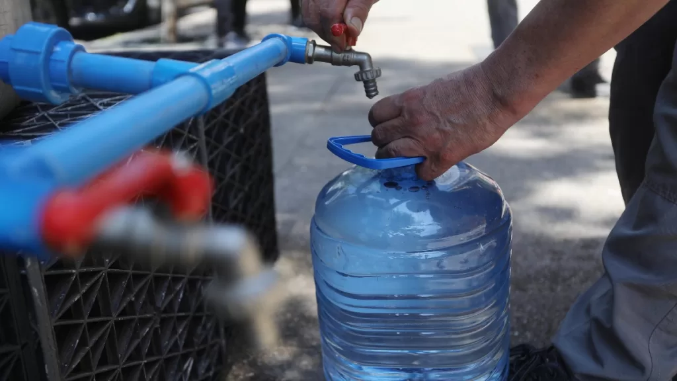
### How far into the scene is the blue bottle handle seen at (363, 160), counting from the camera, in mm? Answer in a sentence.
The camera sees the blue bottle handle seen at (363, 160) at a depth of 1038 mm.

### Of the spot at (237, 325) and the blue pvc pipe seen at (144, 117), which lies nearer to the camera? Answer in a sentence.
Of the spot at (237, 325) and the blue pvc pipe seen at (144, 117), the camera is closer to the blue pvc pipe seen at (144, 117).

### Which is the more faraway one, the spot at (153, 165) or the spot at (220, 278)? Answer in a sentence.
Between the spot at (220, 278) and the spot at (153, 165), the one that lies farther from the camera is the spot at (220, 278).

